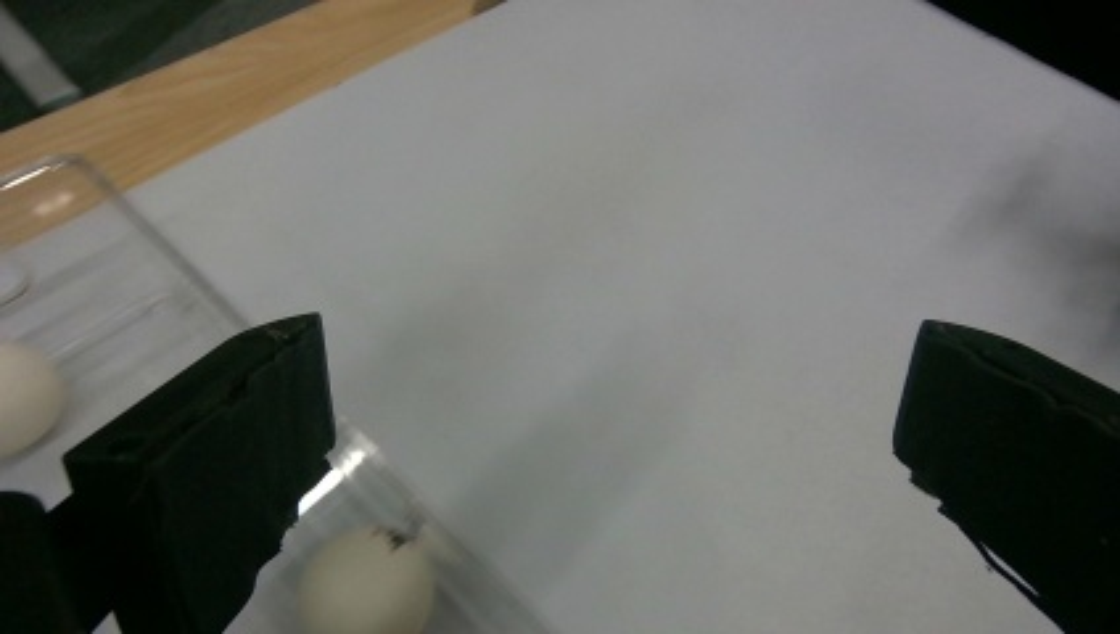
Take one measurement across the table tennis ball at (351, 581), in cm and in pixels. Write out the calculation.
Physical size ≈ 3.8 cm
Edges: (302, 581), (431, 581)
Size in pixels = 431 - 302 = 129 px
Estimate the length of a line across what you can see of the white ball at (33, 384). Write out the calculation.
Physical size ≈ 3.2 cm
Edges: (33, 350), (33, 442)
Size in pixels = 442 - 350 = 92 px
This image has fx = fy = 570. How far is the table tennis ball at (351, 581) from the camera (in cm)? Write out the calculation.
Distance from the camera = focal length * physical size / size in pixels = 570 * 3.8 / 129 = 16.8 cm
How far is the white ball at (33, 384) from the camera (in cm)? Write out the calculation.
Distance from the camera = focal length * physical size / size in pixels = 570 * 3.2 / 92 = 19.8 cm
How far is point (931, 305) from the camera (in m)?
0.296
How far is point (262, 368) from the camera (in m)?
0.072
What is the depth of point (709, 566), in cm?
21.6
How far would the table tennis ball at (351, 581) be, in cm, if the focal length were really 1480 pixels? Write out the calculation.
Distance from the camera = focal length * physical size / size in pixels = 1480 * 3.8 / 129 = 43.6 cm
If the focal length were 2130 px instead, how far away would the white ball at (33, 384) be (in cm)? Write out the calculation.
Distance from the camera = focal length * physical size / size in pixels = 2130 * 3.2 / 92 = 74.1 cm
